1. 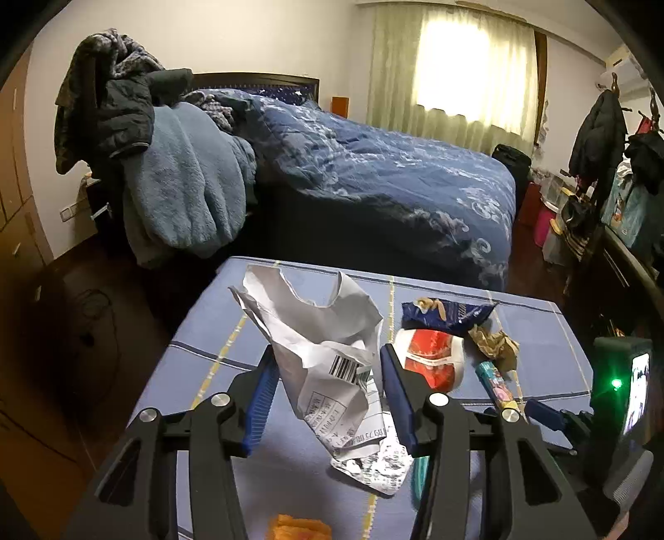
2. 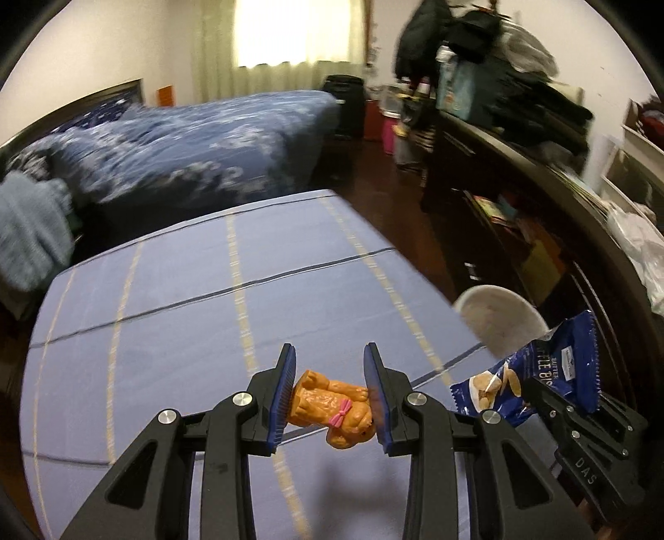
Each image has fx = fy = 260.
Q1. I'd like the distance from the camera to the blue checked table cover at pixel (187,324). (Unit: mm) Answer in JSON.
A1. {"answer_mm": 230}

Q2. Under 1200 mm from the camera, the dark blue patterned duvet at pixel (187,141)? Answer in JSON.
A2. {"answer": true}

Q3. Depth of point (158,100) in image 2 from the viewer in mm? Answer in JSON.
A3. {"answer_mm": 1839}

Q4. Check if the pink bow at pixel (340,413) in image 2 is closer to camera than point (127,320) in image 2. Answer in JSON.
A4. {"answer": true}

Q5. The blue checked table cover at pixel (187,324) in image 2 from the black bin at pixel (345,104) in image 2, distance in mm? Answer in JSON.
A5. {"answer_mm": 2663}

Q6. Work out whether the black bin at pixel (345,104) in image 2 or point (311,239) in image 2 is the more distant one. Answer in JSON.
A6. {"answer": "black bin at pixel (345,104) in image 2"}

